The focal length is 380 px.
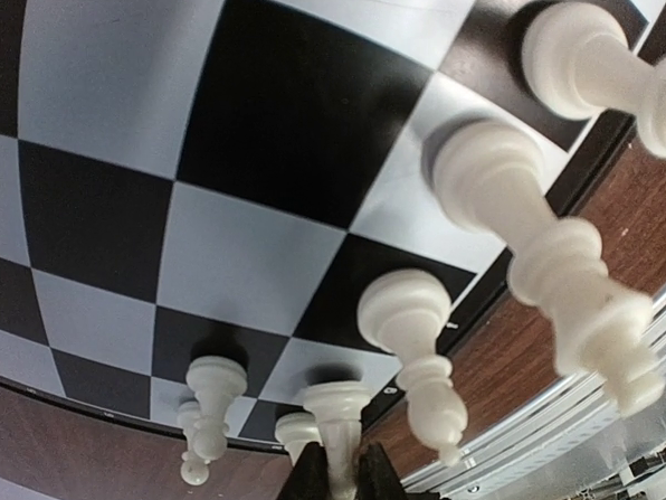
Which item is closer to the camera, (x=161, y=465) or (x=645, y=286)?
(x=645, y=286)

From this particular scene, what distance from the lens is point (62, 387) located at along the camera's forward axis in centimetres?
9.7

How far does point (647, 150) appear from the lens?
7.7 cm

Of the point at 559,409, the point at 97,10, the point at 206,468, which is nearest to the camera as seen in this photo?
the point at 97,10

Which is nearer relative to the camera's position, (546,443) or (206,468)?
(206,468)

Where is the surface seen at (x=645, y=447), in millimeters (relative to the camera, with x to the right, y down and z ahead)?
(429, 267, 341)

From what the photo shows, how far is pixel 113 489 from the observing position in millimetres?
225

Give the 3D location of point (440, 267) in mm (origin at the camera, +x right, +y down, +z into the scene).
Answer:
(22, 4, 75)

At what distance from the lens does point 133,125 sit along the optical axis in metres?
0.051

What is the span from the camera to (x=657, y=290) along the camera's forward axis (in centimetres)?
11.8

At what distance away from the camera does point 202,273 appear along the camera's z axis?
0.071 metres

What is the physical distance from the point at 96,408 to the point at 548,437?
0.249 metres

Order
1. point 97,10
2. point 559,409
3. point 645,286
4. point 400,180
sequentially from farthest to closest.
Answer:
point 559,409 > point 645,286 > point 400,180 > point 97,10

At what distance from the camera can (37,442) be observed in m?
0.168

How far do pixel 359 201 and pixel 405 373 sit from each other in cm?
3.1

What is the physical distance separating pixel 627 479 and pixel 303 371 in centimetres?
72.4

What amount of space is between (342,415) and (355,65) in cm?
7.7

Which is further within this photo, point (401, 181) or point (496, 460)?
point (496, 460)

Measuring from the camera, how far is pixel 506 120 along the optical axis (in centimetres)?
5.5

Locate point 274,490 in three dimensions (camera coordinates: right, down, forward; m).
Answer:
(-0.040, 0.161, 0.216)

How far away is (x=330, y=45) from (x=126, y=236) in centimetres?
4.9

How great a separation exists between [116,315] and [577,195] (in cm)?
10.4

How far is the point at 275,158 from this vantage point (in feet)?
0.188
